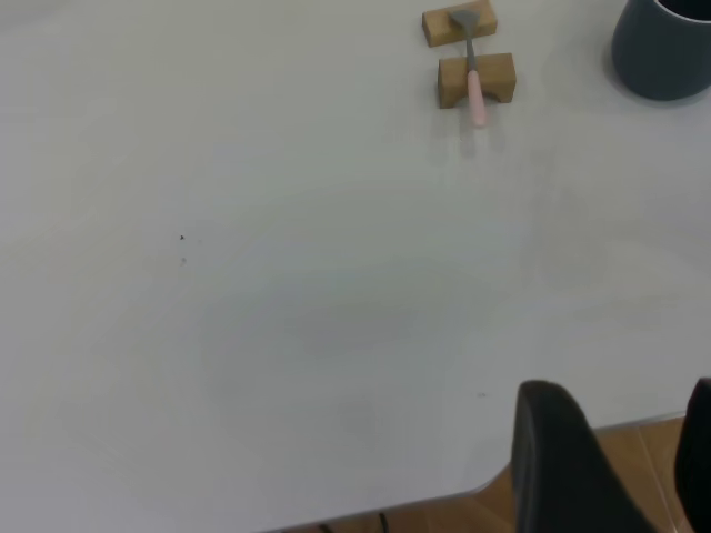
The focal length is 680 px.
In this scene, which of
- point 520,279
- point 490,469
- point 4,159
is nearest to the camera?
point 490,469

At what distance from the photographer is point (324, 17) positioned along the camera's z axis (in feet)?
2.11

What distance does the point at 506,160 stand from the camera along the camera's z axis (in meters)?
0.56

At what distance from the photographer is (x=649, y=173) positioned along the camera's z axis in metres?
0.54

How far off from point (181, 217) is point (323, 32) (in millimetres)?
224

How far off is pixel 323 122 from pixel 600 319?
10.97 inches

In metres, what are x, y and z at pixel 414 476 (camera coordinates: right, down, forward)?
(0.034, 0.133, 0.450)

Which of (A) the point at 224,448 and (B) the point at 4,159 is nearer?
(A) the point at 224,448

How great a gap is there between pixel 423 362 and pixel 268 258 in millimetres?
147

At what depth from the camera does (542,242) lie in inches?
20.50

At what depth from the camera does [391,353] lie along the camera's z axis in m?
0.49

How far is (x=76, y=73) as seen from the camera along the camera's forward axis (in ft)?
2.07

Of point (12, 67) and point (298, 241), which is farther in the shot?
point (12, 67)

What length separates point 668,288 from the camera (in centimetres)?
49.7

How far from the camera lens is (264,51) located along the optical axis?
62.8cm

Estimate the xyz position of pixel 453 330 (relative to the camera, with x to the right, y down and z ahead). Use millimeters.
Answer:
(66, 41, 494)

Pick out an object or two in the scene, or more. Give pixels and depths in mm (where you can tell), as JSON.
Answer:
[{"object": "wooden floor", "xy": [390, 518]}, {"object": "spoon", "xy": [473, 68], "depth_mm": 560}]

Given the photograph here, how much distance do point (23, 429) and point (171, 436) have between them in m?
0.11
